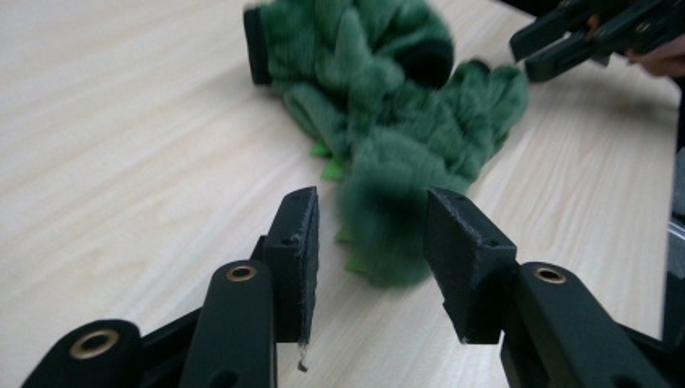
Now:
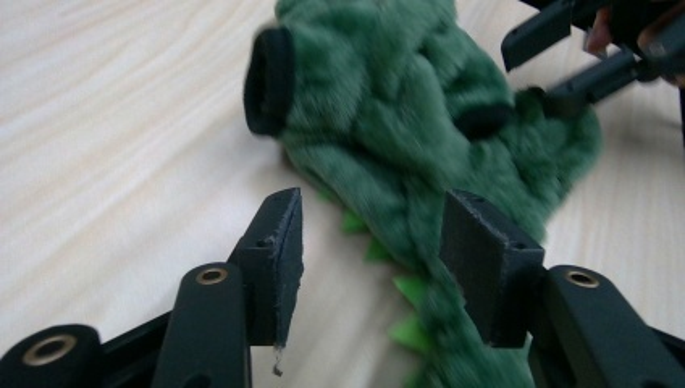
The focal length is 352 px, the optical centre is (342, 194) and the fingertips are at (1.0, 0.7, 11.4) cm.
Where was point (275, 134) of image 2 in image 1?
[268, 84]
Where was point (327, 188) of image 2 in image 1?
[305, 121]
